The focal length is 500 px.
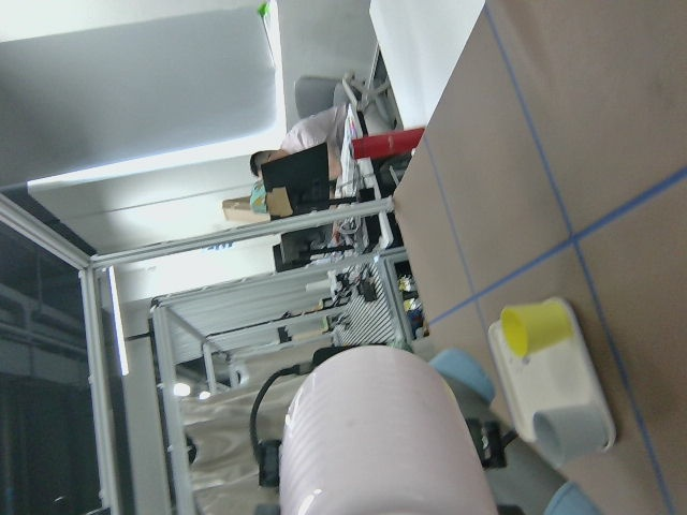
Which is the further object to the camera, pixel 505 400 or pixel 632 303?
pixel 505 400

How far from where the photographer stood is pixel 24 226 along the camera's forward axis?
107.3 centimetres

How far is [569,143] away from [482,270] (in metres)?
0.398

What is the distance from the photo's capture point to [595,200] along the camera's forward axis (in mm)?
632

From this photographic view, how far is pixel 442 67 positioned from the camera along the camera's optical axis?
123.9cm

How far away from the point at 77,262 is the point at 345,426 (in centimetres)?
138.7

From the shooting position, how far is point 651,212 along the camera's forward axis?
0.548 m

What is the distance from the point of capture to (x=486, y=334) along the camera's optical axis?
1052mm

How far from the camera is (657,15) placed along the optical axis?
0.484 m

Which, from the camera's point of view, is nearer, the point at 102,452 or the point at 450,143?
the point at 450,143

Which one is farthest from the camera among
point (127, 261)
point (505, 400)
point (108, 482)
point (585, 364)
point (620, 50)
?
point (127, 261)

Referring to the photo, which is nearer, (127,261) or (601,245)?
(601,245)

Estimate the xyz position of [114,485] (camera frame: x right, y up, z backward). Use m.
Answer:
(-0.579, -0.577, -1.243)

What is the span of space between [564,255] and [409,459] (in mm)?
668

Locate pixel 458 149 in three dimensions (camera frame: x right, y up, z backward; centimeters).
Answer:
(23.1, 21.5, -100.3)

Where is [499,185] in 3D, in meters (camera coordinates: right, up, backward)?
(0.271, 0.124, -0.869)

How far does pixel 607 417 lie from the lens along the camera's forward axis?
0.692 metres

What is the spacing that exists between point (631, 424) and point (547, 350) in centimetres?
18.4

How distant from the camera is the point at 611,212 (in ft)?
1.998

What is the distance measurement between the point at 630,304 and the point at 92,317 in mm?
1286

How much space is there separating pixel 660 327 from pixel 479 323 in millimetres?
519

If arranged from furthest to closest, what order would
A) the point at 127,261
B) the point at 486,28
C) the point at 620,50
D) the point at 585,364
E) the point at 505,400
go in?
1. the point at 127,261
2. the point at 505,400
3. the point at 486,28
4. the point at 585,364
5. the point at 620,50

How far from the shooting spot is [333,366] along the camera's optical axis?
0.571 ft
